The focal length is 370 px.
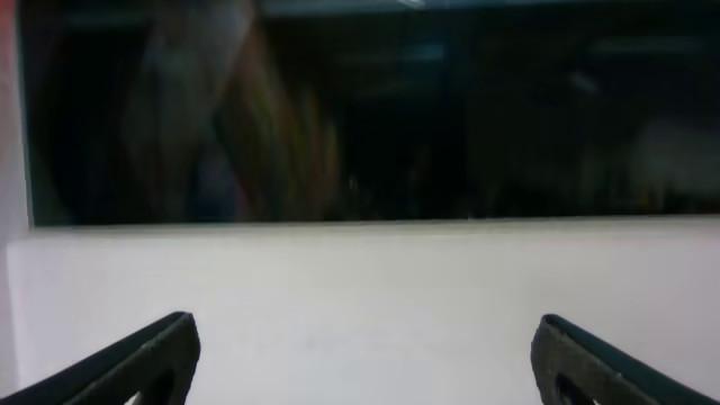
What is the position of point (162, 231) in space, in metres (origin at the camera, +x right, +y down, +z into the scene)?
(-0.394, 0.055, 0.714)

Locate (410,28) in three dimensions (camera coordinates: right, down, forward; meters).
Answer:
(0.084, -0.313, 0.654)

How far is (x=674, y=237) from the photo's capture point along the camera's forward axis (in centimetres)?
65.6

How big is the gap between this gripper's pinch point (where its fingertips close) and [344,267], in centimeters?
59.9

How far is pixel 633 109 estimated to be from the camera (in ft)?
2.106

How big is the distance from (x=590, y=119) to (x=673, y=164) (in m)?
0.169

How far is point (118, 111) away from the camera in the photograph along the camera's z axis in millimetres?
709

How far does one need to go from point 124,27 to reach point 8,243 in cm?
49.5

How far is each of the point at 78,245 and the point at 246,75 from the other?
48.0 centimetres

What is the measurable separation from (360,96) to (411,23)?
0.516 ft

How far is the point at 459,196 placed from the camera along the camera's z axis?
669mm

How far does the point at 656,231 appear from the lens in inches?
25.84

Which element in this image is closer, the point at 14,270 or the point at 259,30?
the point at 259,30

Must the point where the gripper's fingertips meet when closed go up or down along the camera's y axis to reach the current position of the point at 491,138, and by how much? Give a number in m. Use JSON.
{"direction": "up", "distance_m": 0.150}

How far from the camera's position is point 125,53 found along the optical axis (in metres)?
0.700

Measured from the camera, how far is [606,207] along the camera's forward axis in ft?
2.152

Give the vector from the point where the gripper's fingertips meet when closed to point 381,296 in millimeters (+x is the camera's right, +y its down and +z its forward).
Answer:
(36, 141, 589)

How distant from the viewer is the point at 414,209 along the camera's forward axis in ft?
2.216

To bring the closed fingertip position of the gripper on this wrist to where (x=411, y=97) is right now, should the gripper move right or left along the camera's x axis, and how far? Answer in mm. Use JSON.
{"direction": "right", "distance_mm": 88}

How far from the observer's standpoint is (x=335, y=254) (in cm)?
68.7

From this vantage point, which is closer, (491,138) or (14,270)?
(491,138)

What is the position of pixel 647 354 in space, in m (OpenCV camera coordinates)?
(0.525, 0.281, 0.668)

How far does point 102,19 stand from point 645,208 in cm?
107.6

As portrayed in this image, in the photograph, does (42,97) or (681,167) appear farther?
(42,97)

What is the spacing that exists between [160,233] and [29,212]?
0.927 ft
